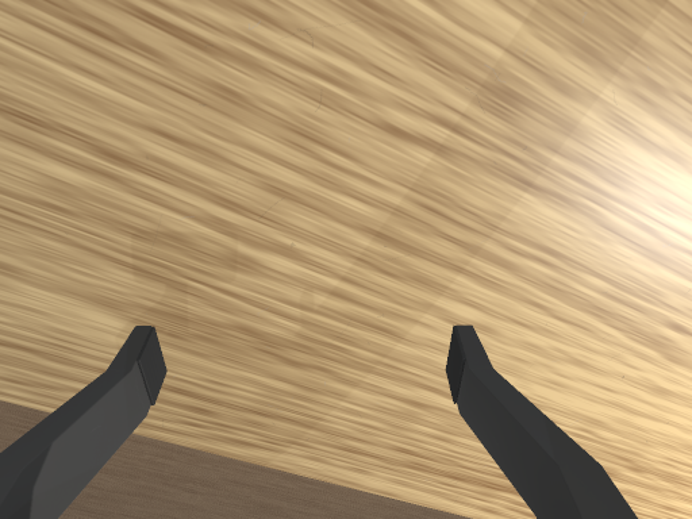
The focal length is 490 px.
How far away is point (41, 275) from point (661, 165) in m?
0.472

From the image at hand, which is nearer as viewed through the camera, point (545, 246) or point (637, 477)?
point (545, 246)

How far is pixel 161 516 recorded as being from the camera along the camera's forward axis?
228.3cm

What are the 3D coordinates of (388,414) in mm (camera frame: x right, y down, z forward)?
(43, 156, 498)

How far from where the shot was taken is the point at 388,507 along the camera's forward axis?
2.337 m

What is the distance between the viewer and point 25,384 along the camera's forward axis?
1.470 ft

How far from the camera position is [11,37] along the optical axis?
0.289 metres

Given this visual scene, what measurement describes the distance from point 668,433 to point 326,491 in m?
1.950

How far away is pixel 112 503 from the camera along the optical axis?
7.224 feet

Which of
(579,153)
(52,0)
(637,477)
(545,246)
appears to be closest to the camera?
(52,0)

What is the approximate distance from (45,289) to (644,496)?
0.699 m

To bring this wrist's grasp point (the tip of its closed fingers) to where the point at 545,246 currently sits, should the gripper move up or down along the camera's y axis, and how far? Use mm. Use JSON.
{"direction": "up", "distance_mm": 39}

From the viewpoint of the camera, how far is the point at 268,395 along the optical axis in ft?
1.551

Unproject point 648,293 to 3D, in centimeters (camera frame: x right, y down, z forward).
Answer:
(26.0, 3.0, 42.6)

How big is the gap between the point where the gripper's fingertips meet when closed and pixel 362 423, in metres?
0.372

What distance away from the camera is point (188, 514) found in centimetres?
228.2

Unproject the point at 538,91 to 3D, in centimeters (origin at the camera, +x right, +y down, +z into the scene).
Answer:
(12.6, -11.0, 32.3)

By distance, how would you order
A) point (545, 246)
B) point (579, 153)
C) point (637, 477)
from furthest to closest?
point (637, 477) → point (545, 246) → point (579, 153)

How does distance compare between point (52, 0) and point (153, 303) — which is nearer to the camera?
point (52, 0)

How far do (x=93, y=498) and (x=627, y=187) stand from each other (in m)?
2.491

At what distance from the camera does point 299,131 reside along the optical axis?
0.330 meters

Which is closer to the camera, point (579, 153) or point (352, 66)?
point (352, 66)

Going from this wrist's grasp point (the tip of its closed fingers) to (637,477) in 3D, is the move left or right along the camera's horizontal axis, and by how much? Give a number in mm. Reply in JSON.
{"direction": "right", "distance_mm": 359}

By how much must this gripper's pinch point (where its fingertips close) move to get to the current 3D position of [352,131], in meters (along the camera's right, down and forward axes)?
(0.017, -0.115, 0.172)

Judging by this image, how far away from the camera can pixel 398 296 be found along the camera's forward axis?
0.413 m

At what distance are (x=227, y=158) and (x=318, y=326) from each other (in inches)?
6.50

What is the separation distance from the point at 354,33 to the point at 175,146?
138 mm
